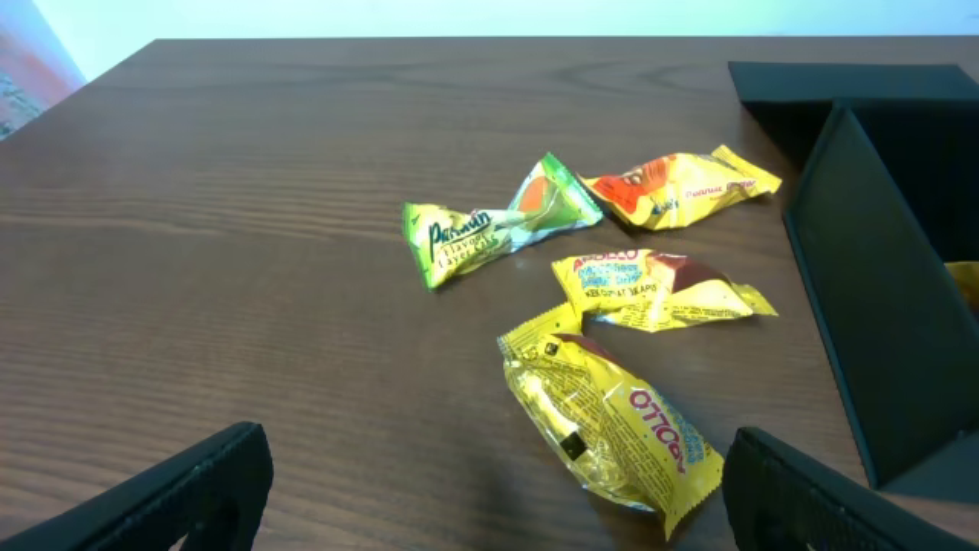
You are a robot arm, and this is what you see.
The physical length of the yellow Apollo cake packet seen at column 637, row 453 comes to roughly 0.105 meters.
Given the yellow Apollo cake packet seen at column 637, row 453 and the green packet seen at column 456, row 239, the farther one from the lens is the green packet.
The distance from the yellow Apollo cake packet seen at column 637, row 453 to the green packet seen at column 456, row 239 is 0.152 meters.
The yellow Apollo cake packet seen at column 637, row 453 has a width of 0.049 meters.
